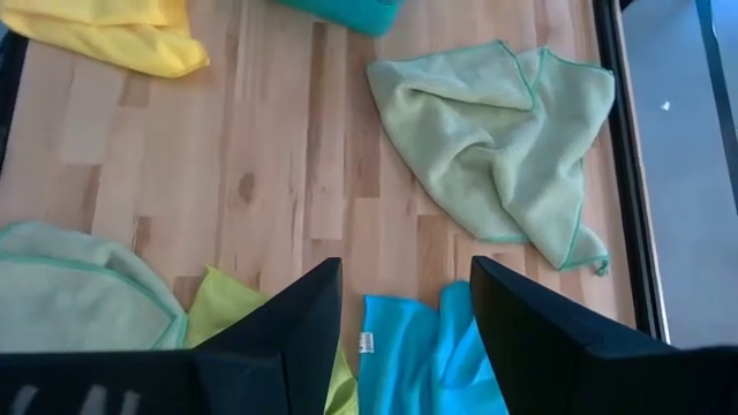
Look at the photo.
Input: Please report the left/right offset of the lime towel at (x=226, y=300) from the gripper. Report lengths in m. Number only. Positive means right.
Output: -0.165
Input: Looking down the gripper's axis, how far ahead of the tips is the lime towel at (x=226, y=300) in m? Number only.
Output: 0.232
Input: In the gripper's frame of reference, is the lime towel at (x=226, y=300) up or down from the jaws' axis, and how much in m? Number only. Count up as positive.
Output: -0.169
